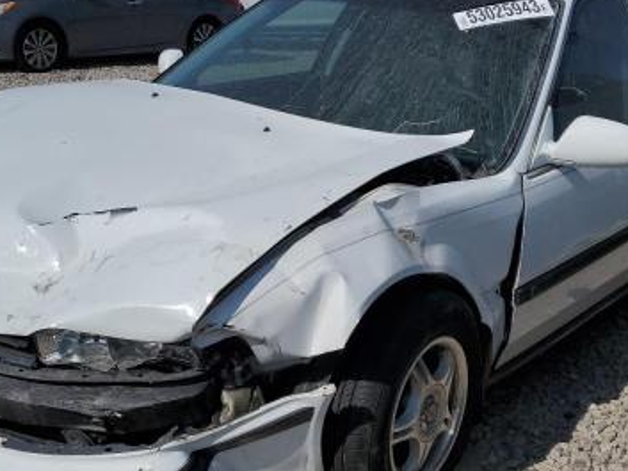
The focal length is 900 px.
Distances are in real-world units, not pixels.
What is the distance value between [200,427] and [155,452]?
0.12m

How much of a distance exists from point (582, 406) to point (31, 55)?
30.1 ft

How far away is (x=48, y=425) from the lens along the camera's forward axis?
2007 millimetres

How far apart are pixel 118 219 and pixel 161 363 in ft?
1.37

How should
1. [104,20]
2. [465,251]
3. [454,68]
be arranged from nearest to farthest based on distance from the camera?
[465,251] → [454,68] → [104,20]

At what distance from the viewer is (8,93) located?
10.9 ft

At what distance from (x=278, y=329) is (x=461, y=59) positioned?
1.46m

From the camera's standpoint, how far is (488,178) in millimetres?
2752

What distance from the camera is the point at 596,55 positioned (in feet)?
11.3

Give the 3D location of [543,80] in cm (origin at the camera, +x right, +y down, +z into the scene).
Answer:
(76, -51, 304)

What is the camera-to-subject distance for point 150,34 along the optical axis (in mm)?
12139

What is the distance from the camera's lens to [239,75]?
11.4 feet

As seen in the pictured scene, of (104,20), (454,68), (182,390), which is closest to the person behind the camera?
(182,390)

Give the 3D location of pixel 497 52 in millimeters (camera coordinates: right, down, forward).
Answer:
(631, -631, 3150)

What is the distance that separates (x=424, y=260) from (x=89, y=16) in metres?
9.98

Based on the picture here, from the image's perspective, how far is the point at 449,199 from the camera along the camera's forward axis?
2559 millimetres

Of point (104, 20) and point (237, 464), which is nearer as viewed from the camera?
point (237, 464)

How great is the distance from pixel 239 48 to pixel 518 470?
6.34 ft

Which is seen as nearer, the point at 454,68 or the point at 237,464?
the point at 237,464

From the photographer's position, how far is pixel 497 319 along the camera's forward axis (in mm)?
2802

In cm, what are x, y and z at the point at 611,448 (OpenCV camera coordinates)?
(105, 76, 318)

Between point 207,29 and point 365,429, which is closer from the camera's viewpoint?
point 365,429

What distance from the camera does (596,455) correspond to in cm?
313
